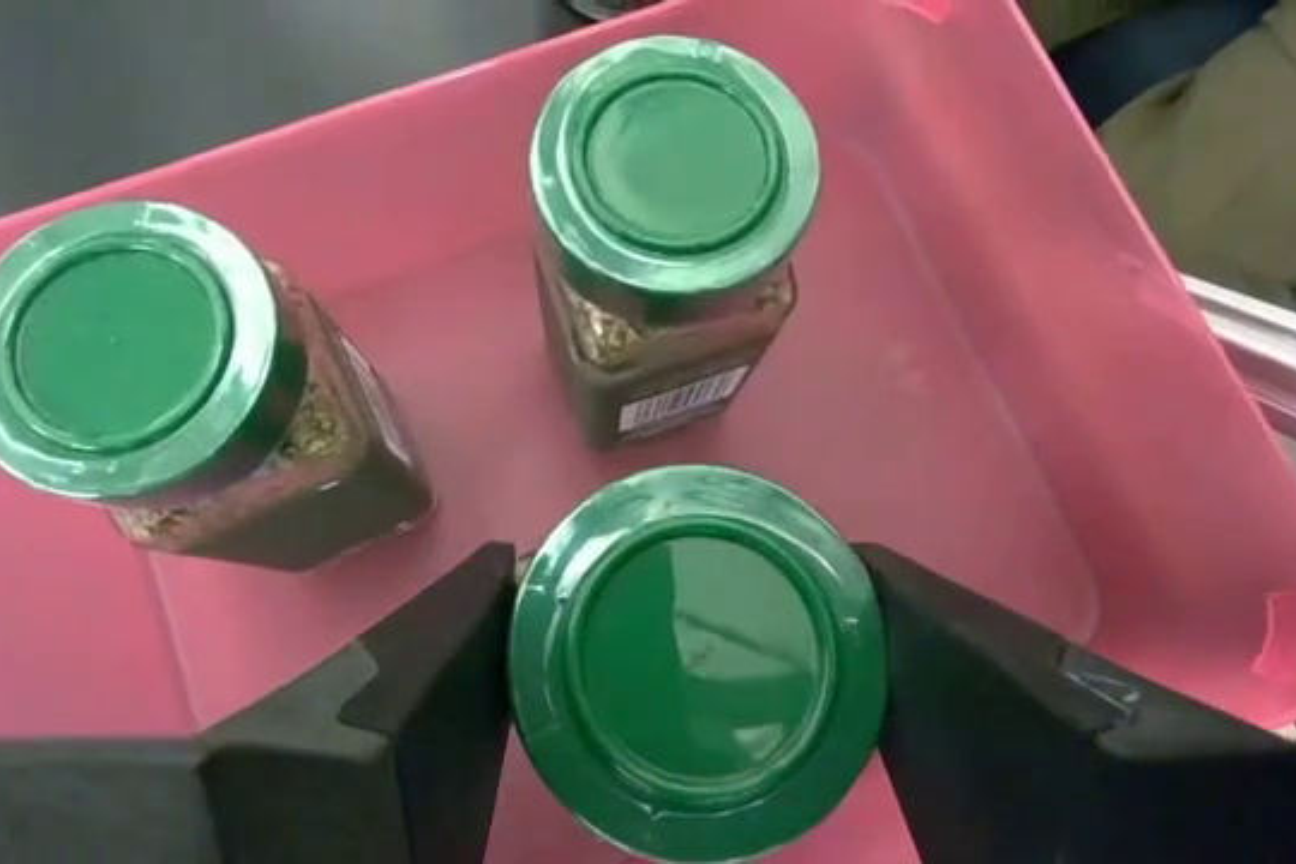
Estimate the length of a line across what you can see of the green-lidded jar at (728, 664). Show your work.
Real span ≈ 4.4 cm
Opposite edges: (507, 664), (886, 664)
Span in the image = 886 − 507 = 379 px
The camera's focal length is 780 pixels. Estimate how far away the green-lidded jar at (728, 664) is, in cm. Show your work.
Depth = focal length × real span / span in the image = 780 × 4.4 / 379 = 9.1 cm
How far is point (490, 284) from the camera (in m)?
0.229
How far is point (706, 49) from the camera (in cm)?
12.0
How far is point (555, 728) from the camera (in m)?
0.087
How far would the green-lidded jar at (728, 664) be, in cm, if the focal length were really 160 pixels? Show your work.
Depth = focal length × real span / span in the image = 160 × 4.4 / 379 = 1.9 cm
